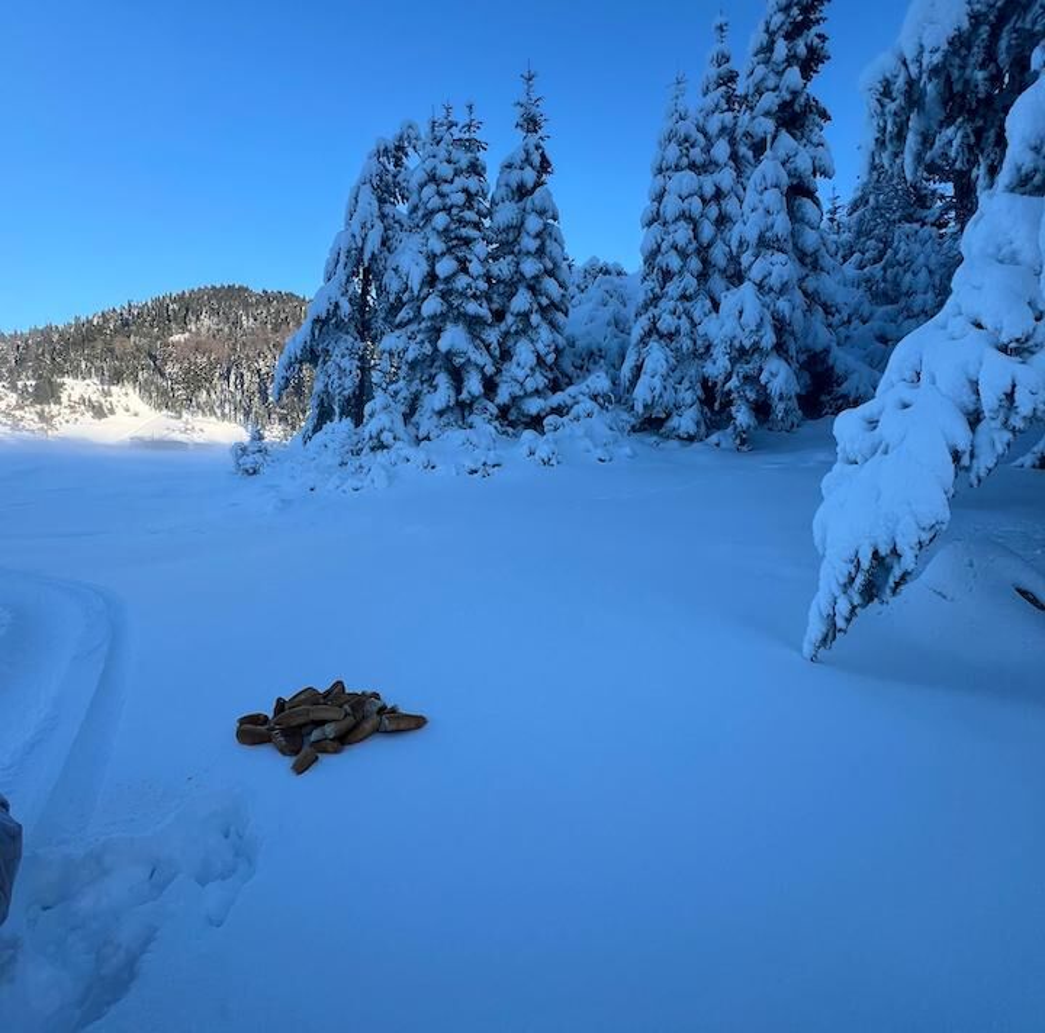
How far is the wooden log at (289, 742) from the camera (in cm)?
454.3
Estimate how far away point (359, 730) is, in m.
4.590
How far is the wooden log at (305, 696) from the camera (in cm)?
497.3
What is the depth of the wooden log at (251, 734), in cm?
463.3
